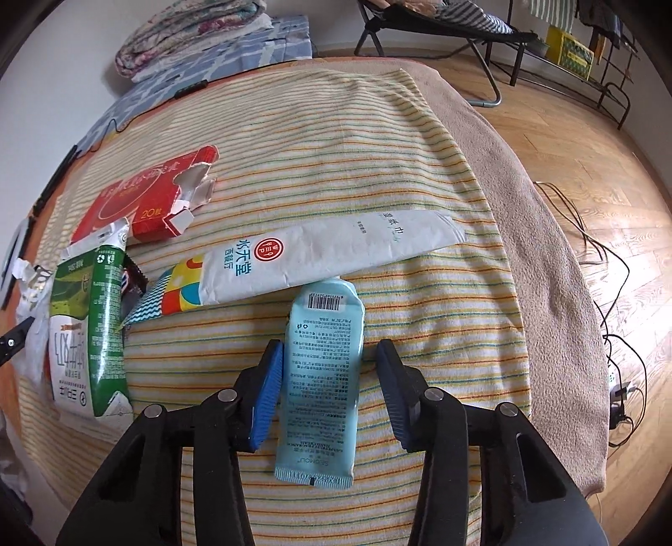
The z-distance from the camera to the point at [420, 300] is 0.13 m.
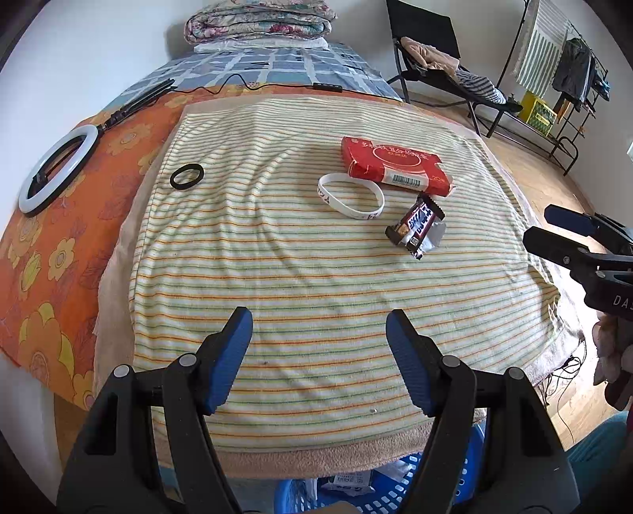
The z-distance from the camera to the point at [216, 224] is 0.21 m.
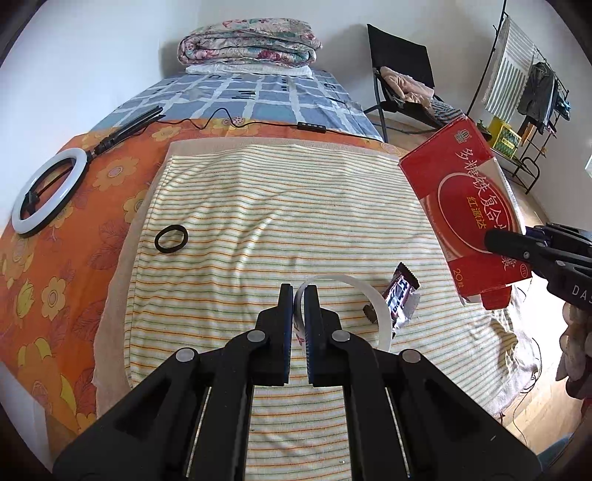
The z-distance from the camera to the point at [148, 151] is 0.36 m.
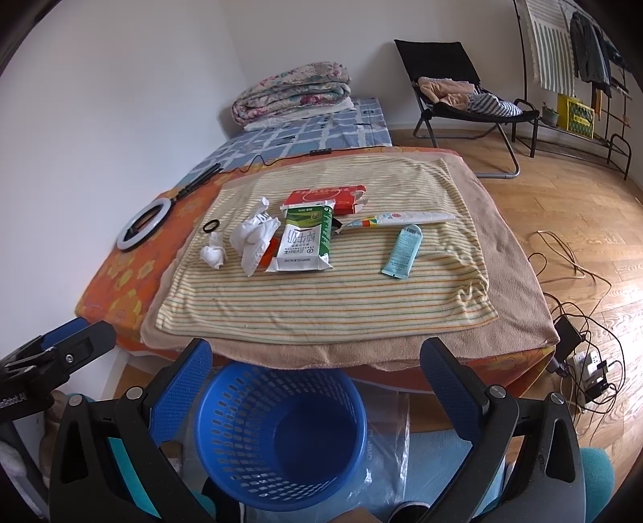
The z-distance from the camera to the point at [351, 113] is 1.15 m.
